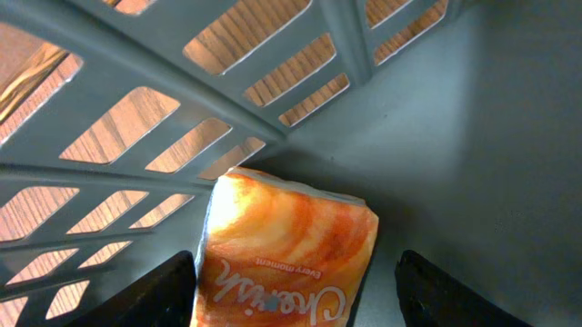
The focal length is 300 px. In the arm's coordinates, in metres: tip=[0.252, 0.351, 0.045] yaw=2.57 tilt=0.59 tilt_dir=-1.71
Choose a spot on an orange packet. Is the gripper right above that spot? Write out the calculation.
Orange packet: at (289, 235)
Where the gripper would land: (290, 268)
Offset right in the picture ≈ 0.002 m
Offset up in the picture ≈ 0.012 m
Picture right, in the arm's axes = (cos(yaw), sin(yaw)) = (cos(2.57), sin(2.57)) = (-0.841, 0.541)
Picture up, in the arm's axes = (-sin(yaw), cos(yaw)) = (-0.541, -0.841)
Move = offset right × picture right + offset up × picture up = 0.002 × (-0.841, 0.541) + 0.012 × (-0.541, -0.841) = (-0.008, -0.009) m
New position = tip + move = (0.252, 0.351) + (-0.008, -0.009) = (0.244, 0.342) m
Distance to move = √((-0.008)² + (-0.009)²) = 0.012 m
Lined up (within 0.02 m)? 0.012 < 0.02, so yes
